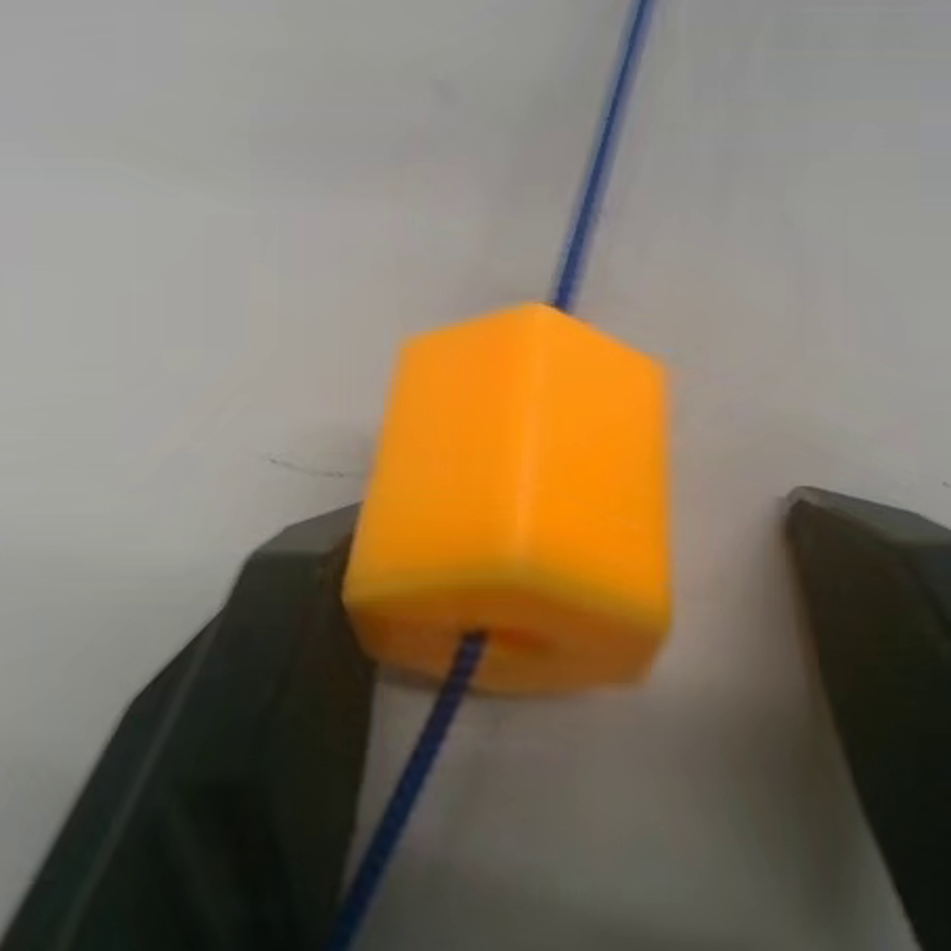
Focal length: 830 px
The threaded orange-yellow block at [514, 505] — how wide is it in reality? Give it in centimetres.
That'd be about 2.8 centimetres.
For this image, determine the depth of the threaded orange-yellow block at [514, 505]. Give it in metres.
It's about 0.072 metres away.
